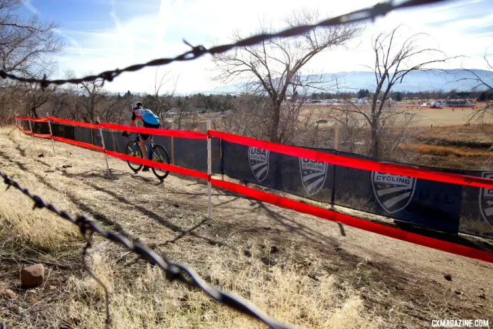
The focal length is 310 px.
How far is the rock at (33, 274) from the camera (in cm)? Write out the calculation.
Endpoints: (20, 275), (45, 275)
True size ≈ 23.2 cm
Size in pixels = 45 - 20 = 25 px
Depth = focal length · true size / size in pixels = 310 · 23.2 / 25 = 287.7 cm
